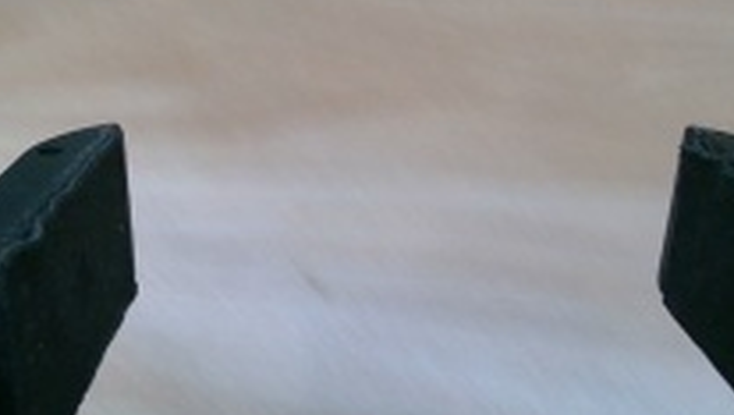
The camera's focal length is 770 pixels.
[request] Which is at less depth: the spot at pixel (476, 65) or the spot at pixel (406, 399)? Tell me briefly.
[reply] Pretty sure it's the spot at pixel (406, 399).
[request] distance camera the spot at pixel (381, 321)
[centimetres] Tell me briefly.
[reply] Maybe 14.2 centimeters.
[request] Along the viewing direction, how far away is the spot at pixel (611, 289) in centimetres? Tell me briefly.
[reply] Its depth is about 14.5 centimeters.
